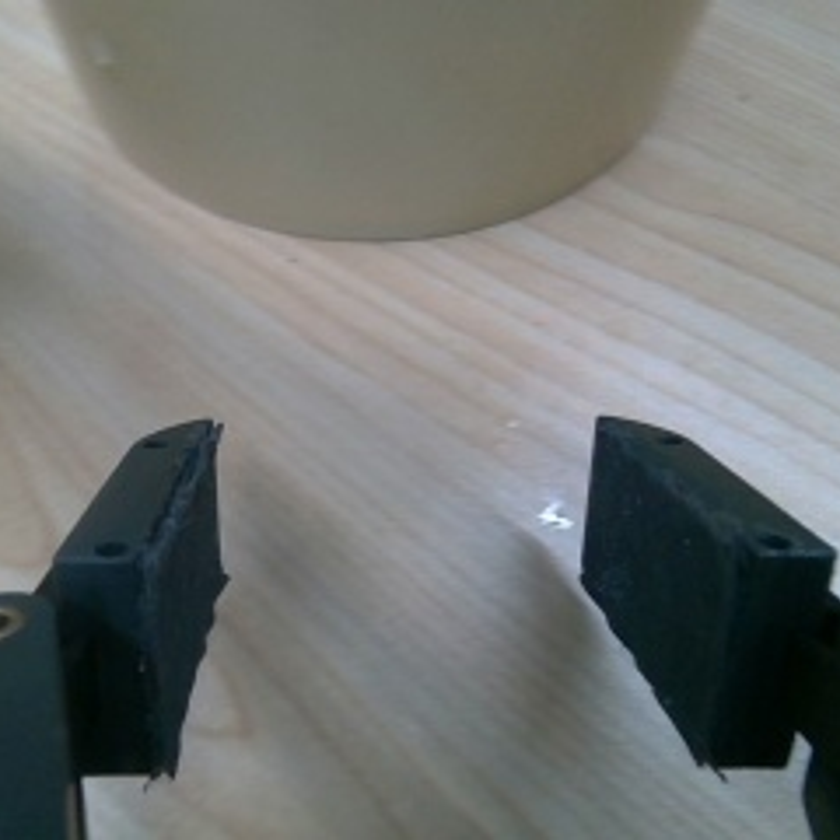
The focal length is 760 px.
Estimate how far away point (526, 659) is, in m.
0.109
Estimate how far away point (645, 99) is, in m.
0.144
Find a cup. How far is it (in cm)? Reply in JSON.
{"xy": [337, 117], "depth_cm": 11.9}
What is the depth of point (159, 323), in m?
0.137
